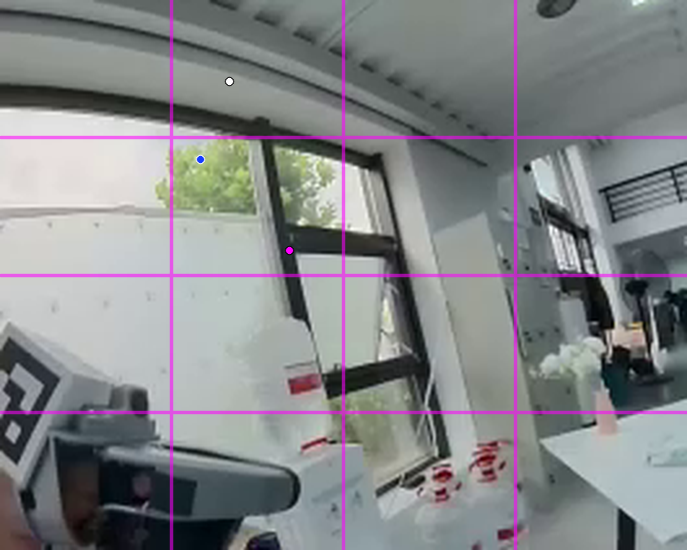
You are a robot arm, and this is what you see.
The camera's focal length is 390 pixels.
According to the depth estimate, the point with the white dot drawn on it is 6.5 feet from the camera.
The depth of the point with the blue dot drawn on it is 6.9 feet.
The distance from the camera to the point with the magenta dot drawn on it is 7.1 feet.
